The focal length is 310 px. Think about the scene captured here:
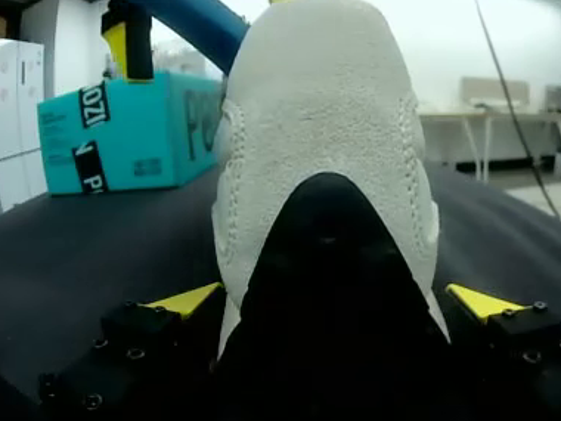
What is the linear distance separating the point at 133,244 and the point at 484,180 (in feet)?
10.234

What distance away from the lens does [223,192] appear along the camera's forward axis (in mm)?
97

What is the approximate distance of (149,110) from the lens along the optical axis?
0.372 metres

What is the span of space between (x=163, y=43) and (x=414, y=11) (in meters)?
2.710

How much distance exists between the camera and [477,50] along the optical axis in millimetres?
2597

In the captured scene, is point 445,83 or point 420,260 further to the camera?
point 445,83

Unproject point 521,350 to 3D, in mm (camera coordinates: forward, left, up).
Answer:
(51, -53, -35)

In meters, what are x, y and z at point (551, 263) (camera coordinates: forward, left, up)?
(0.127, -0.151, -0.036)

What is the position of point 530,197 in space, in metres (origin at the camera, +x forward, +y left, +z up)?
(2.134, -2.212, 0.060)

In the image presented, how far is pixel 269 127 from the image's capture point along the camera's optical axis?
0.298 ft

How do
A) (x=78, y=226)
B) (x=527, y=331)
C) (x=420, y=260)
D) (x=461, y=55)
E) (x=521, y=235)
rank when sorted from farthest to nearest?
(x=461, y=55), (x=78, y=226), (x=521, y=235), (x=420, y=260), (x=527, y=331)

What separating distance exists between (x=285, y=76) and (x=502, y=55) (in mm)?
3911

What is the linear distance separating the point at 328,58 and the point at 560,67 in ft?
15.067

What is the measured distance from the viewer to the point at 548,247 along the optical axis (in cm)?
14.3

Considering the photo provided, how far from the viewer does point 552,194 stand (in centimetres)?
213.4

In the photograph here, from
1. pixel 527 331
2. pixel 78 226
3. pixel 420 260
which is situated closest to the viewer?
pixel 527 331

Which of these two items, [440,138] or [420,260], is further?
[440,138]

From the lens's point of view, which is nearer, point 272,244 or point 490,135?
point 272,244

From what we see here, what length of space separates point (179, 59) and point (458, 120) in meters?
2.900

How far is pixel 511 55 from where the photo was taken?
2.549 metres

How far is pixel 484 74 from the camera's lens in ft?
8.750

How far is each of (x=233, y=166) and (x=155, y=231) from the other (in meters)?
0.199

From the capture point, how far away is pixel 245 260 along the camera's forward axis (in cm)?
9.2
